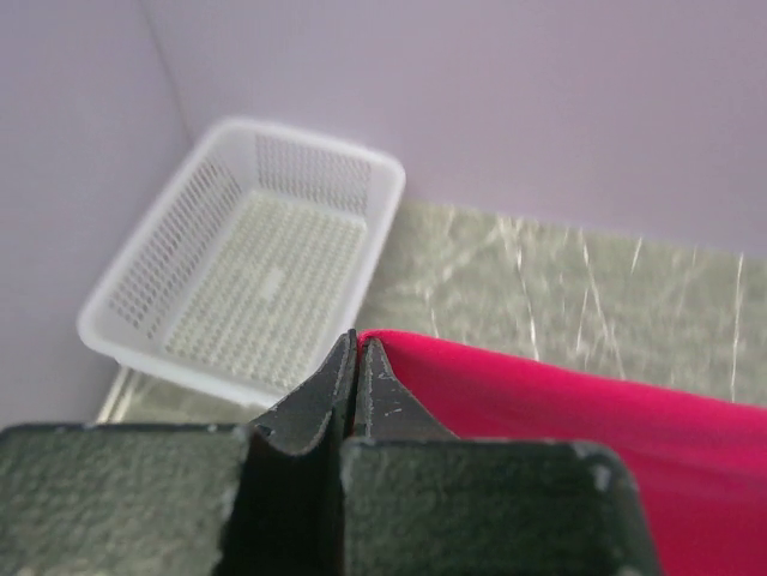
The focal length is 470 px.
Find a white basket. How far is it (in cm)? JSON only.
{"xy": [237, 281], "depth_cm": 61.2}
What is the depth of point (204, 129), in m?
0.660
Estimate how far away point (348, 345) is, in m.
0.133
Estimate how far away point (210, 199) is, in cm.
61.7
